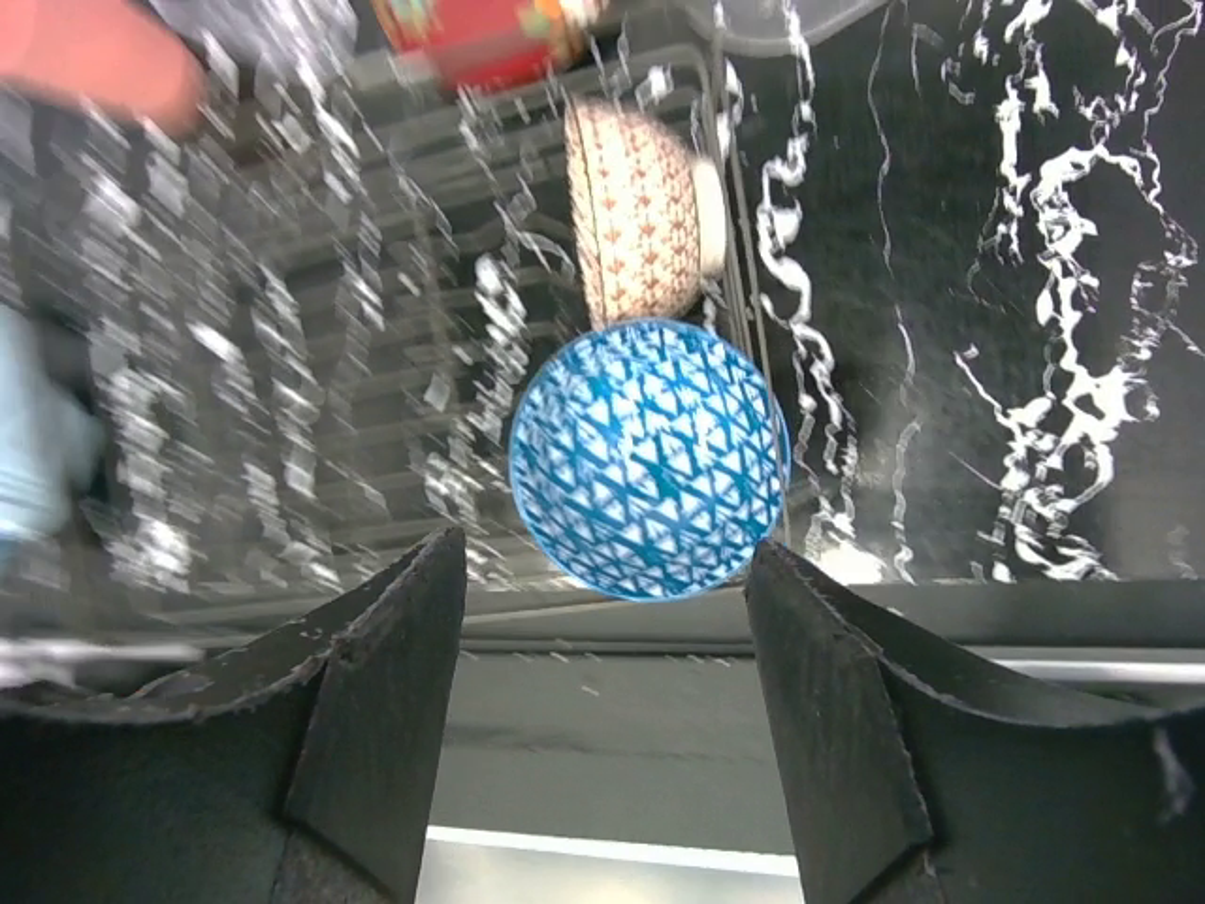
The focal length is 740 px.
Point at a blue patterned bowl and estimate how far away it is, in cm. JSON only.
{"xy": [650, 451], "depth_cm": 29.1}
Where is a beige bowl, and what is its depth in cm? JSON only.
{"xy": [650, 215], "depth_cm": 30.4}
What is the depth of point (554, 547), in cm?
30.2
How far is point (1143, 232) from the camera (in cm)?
35.5
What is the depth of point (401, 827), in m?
0.105
